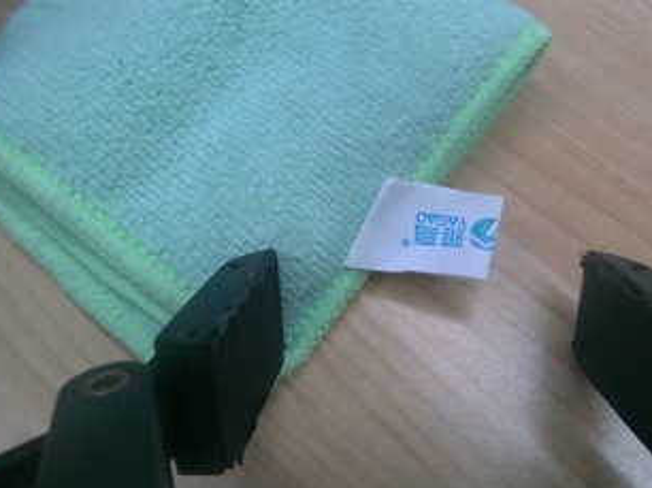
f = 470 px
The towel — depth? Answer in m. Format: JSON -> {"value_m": 0.121}
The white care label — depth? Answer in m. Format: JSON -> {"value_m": 0.110}
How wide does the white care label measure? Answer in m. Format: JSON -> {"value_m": 0.021}
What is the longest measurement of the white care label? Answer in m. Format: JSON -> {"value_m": 0.031}
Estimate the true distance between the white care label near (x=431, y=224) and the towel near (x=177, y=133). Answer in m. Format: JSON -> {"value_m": 0.071}
